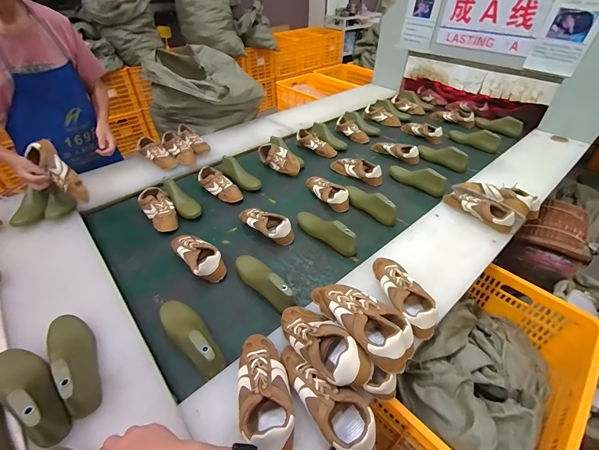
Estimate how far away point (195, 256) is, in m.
0.857
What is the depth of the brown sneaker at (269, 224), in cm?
100.0
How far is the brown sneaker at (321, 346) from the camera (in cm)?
61.2
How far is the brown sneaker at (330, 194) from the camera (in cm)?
114.7
